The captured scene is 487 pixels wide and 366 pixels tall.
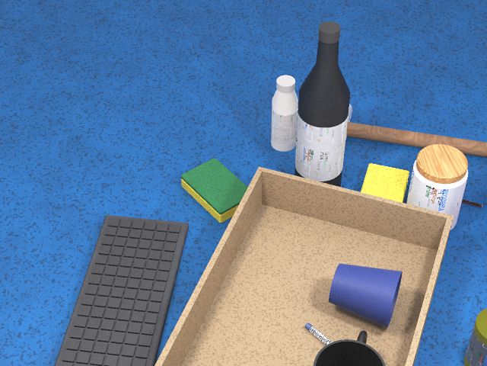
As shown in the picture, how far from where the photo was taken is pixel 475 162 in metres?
1.469

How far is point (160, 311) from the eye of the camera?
123.1 cm

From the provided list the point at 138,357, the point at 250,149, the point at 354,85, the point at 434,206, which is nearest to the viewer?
the point at 138,357

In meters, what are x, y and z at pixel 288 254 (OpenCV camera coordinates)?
(0.067, 0.107, 1.321)

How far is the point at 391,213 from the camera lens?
1.309m

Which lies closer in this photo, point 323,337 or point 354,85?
point 323,337

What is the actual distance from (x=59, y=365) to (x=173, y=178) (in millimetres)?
394

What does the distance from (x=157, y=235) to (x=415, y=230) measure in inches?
15.26

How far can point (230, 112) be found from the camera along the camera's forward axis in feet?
5.130

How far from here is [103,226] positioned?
1346 millimetres

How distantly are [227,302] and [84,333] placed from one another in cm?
20.3

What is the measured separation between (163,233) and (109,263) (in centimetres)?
9.6

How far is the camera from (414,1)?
181.9 centimetres

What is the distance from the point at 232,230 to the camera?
4.142 feet

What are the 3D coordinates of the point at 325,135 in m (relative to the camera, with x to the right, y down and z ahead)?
(0.122, -0.071, 1.313)

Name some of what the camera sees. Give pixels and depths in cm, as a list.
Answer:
- bottle [323,113]: 128.5 cm
- keyboard [125,294]: 124.8 cm

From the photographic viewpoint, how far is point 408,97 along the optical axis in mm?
1594

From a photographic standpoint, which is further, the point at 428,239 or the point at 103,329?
the point at 428,239
